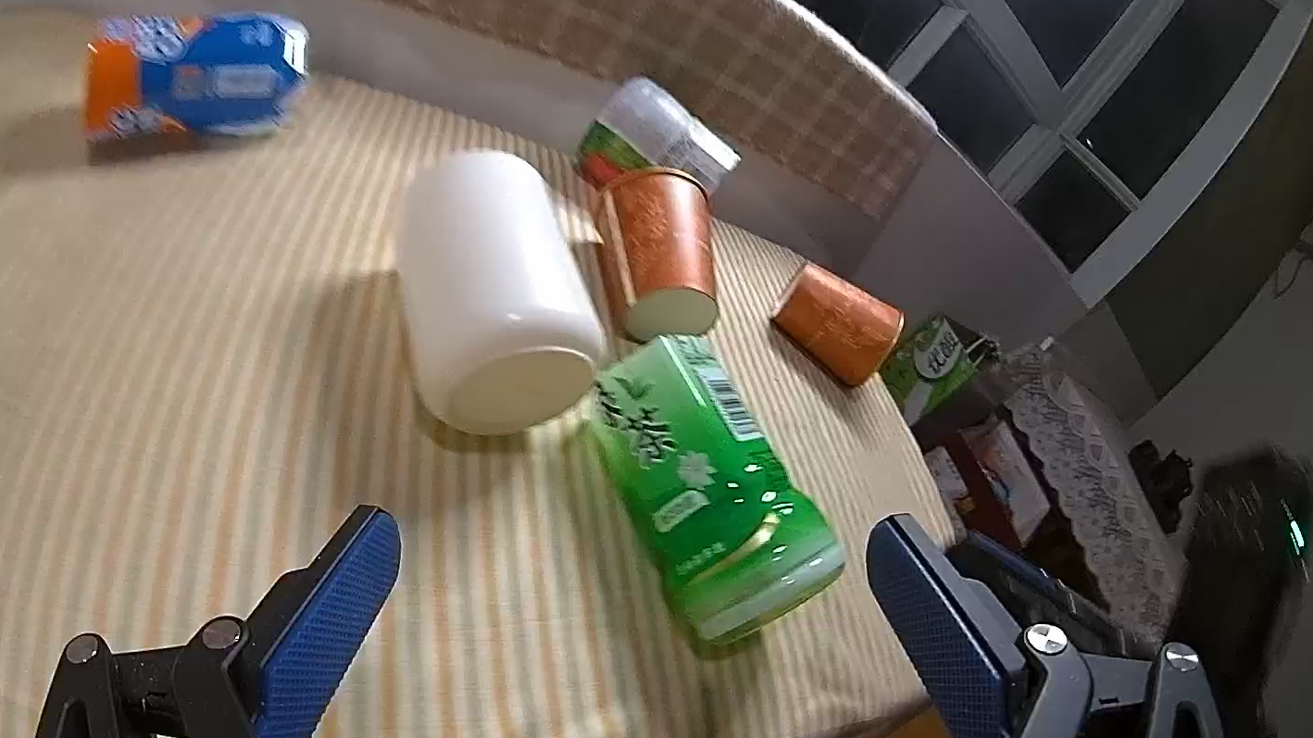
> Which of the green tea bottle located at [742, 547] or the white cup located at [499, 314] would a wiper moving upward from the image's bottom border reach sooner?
the green tea bottle
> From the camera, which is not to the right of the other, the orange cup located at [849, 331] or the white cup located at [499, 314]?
the white cup
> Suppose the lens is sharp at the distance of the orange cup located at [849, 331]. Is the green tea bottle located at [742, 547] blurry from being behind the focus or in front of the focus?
in front of the focus
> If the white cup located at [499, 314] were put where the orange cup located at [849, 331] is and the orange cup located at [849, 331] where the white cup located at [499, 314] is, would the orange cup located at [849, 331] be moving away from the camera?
no
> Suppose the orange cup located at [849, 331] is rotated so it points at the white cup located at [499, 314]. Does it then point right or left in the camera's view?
left
